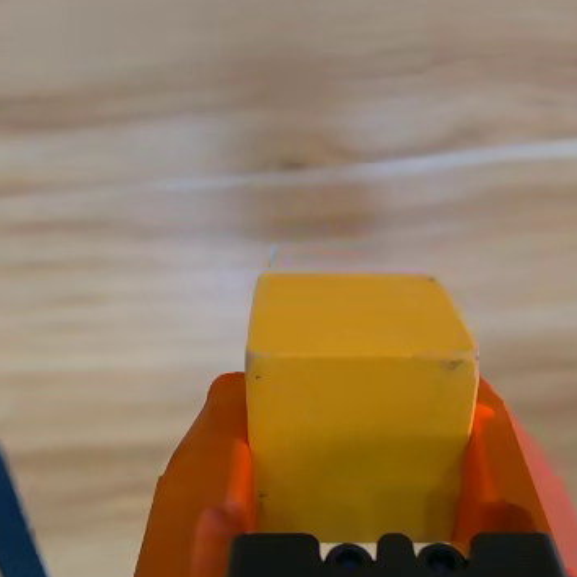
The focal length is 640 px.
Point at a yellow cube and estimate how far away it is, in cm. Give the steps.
Pixel: (361, 361)
Edges: (247, 406), (472, 409)
Size in pixels = sqrt((472 - 247)**2 + (409 - 406)**2) = 225 px
True size ~ 4.0 cm
Depth = focal length * true size / size in pixels = 640 * 4.0 / 225 = 11.4 cm
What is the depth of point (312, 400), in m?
0.113
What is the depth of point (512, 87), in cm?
18.8
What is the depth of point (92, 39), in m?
0.175
